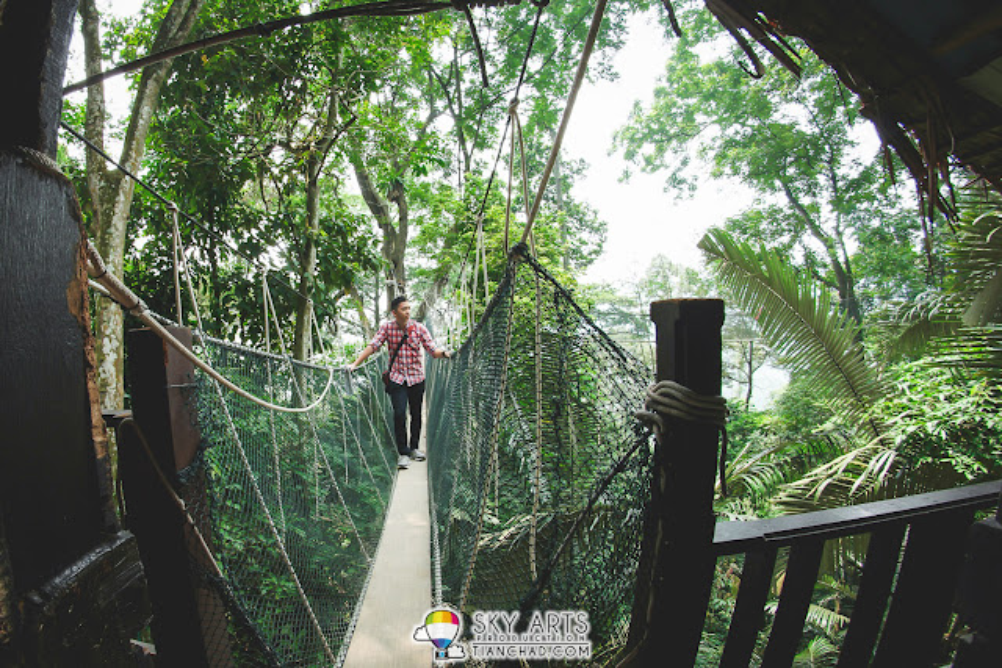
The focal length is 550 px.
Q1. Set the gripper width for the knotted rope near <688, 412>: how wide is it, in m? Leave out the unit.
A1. 0.17

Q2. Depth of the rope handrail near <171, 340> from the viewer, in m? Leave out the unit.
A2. 2.09

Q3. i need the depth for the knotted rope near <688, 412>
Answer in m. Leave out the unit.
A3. 1.51

